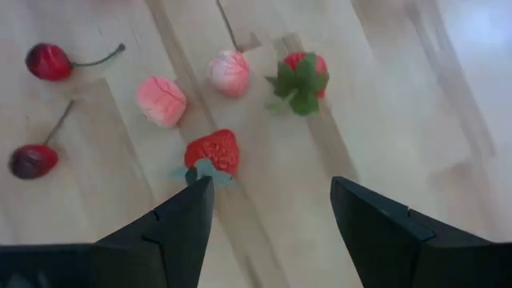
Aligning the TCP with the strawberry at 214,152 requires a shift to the left.
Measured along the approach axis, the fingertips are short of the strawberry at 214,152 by 4 centimeters.
